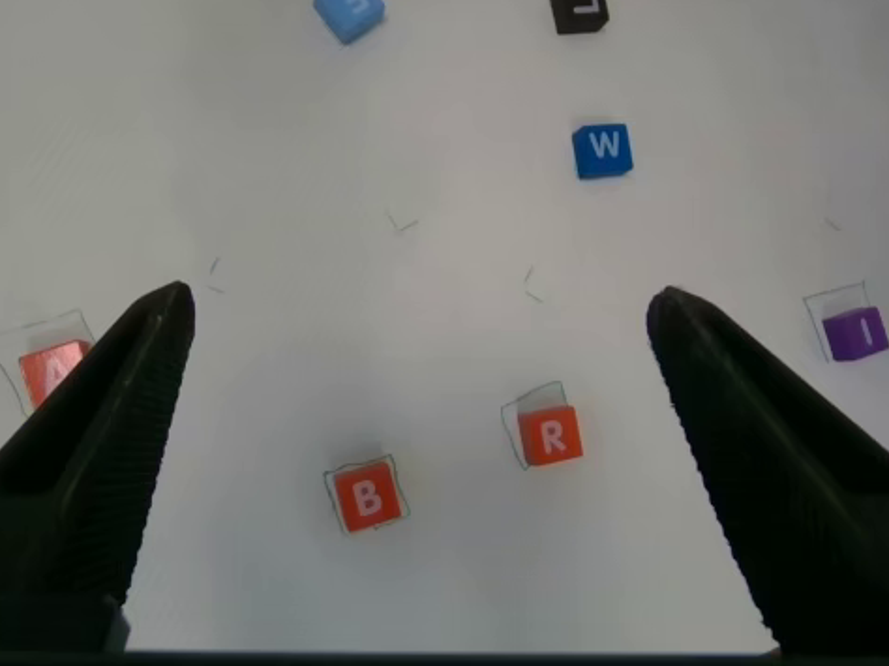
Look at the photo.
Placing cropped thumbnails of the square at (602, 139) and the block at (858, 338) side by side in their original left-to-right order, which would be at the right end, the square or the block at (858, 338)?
The block.

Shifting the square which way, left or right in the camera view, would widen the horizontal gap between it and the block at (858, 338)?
Left.

